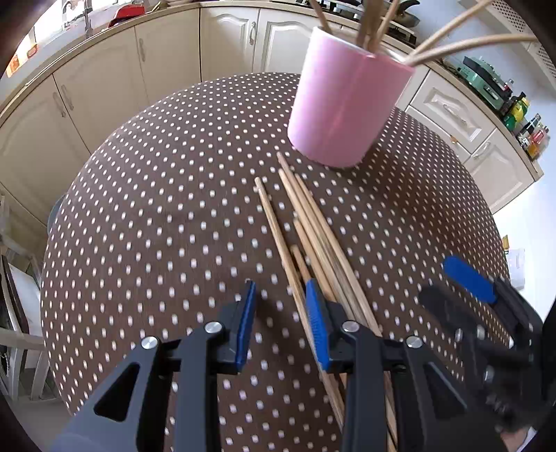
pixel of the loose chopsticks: (x=312, y=236)
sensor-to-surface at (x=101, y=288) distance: 0.11 m.
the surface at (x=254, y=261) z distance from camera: 0.14 m.
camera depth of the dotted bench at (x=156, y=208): 0.14 m.
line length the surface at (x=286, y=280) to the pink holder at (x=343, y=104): 0.12 m.
